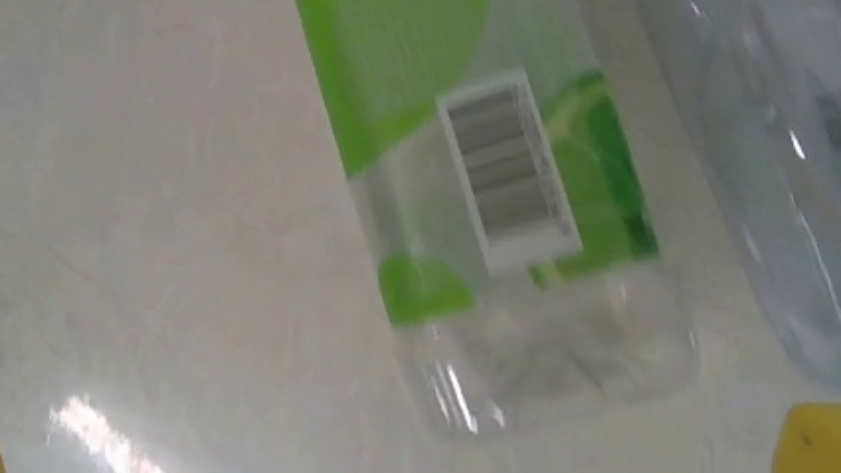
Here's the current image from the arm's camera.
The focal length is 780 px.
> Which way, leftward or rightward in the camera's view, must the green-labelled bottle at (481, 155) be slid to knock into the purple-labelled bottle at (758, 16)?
Rightward
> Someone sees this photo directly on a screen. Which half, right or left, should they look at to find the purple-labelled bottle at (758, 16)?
Right
